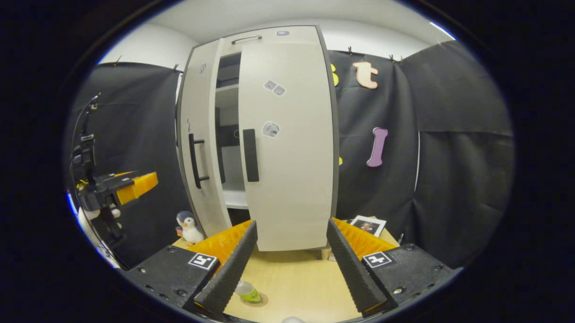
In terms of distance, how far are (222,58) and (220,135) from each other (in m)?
0.397

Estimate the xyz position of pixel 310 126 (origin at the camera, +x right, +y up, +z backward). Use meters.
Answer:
(0.061, 0.106, -0.393)

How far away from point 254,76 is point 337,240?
43.9 cm

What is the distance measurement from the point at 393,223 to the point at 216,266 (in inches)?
56.22

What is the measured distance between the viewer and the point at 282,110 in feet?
1.227

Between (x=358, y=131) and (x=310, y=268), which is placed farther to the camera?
(x=358, y=131)

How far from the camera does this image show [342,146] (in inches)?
38.20

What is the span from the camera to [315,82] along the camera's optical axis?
1.221ft

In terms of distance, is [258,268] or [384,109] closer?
[258,268]

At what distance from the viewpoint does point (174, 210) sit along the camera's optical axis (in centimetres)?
94.9

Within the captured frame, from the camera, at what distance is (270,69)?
1.153ft

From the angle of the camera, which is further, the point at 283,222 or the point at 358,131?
the point at 358,131

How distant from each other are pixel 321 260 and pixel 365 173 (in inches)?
28.24

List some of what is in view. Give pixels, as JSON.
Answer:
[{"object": "counter", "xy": [291, 287]}, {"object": "coaster", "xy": [264, 300]}]

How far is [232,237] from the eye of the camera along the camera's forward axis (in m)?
0.109

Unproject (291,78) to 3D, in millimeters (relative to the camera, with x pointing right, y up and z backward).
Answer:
(12, 261, -362)

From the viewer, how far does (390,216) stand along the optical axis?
38.21 inches

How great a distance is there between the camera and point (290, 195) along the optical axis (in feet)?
1.372
